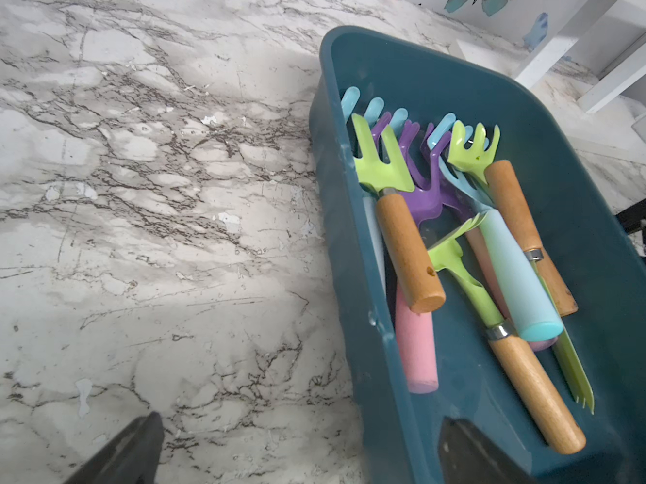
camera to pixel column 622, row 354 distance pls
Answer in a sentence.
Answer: The camera is 26.7 cm from pixel column 622, row 354.
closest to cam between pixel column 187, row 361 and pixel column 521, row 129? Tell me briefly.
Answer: Pixel column 187, row 361, it seems.
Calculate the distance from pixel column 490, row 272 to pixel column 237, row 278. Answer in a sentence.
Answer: They're about 19.1 cm apart.
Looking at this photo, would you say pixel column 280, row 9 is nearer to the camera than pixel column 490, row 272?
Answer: no
